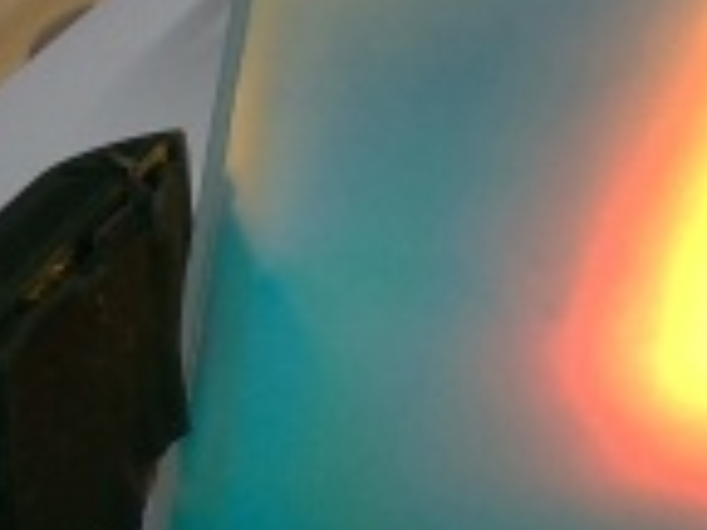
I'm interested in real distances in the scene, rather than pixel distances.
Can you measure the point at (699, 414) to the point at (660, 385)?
0.004 m
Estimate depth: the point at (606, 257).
0.084 m
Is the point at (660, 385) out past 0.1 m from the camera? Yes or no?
no
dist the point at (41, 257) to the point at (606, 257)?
0.042 m
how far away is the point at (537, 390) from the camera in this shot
0.084 m
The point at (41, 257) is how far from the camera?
0.078 m
